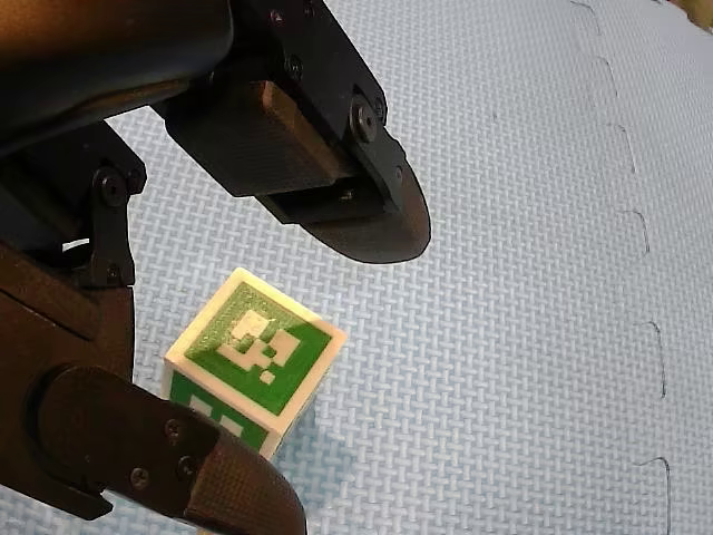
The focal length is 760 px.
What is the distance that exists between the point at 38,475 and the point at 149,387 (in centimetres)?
10.9

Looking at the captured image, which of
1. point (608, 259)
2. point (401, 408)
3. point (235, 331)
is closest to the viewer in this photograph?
point (235, 331)

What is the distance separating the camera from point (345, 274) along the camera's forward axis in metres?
0.232

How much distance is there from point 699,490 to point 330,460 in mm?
136

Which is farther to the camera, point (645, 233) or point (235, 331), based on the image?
point (645, 233)

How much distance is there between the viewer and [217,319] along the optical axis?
175mm

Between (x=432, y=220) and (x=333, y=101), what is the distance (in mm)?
142

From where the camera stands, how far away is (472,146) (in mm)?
281

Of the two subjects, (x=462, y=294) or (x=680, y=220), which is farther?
(x=680, y=220)

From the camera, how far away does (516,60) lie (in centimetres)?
32.5

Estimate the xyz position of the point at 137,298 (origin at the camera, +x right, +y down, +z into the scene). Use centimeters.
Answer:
(-4.7, -0.2, 20.9)

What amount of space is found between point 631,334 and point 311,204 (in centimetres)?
16.5

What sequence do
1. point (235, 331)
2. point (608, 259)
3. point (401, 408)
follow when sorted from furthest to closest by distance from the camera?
point (608, 259), point (401, 408), point (235, 331)

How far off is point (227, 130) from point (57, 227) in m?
0.033

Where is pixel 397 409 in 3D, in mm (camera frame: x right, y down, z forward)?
(26, 29, 211)

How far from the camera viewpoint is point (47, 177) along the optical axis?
0.115 m

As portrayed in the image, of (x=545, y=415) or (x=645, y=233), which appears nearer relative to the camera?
(x=545, y=415)

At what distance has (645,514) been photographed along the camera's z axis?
21.0cm

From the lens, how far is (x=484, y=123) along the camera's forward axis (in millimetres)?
291

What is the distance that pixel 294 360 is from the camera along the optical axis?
0.568 ft

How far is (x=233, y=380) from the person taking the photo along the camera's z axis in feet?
0.545

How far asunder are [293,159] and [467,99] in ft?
0.667

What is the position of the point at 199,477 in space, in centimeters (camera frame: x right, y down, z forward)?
(-1.3, 2.2, 9.5)
